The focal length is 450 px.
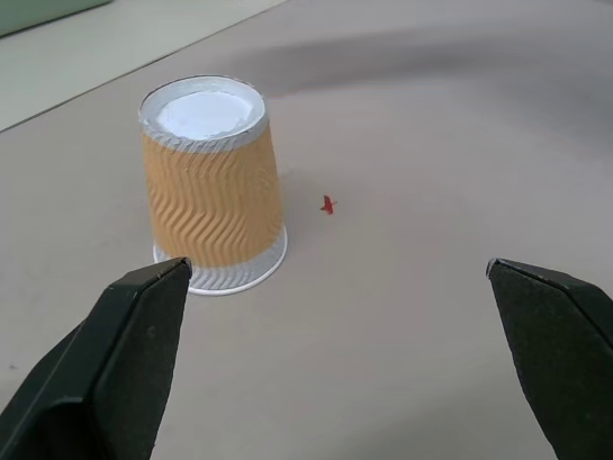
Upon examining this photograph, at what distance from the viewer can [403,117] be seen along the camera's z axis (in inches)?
13.36

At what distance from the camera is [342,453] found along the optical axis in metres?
0.17

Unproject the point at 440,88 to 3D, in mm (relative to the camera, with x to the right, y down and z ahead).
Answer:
(111, -117, 373)

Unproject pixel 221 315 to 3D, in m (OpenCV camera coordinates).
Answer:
(-0.041, 0.041, 0.212)

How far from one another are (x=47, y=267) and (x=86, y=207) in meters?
0.04

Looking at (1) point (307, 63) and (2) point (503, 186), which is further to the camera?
(1) point (307, 63)

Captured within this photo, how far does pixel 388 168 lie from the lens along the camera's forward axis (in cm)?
29.6

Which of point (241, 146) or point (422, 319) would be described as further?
point (422, 319)

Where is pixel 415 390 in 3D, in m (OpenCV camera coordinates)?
(0.046, 0.068, 0.188)

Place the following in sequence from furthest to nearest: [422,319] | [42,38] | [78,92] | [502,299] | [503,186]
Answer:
[42,38] → [78,92] → [503,186] → [422,319] → [502,299]

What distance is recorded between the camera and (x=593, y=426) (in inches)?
2.70

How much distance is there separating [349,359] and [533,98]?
292 mm

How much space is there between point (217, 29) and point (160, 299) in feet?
1.34

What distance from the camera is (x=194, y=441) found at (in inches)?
6.67

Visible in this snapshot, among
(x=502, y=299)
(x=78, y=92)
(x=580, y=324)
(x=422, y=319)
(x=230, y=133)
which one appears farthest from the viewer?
(x=78, y=92)

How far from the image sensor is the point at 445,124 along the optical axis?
33.6 cm

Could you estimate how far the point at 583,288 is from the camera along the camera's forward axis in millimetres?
78

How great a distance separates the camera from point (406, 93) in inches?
14.33

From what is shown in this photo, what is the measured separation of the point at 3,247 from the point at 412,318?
0.706ft

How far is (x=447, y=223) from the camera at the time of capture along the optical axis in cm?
26.2

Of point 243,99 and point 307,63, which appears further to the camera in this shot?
point 307,63

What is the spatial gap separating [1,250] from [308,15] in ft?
1.22

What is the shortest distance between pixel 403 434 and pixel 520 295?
4.23 inches
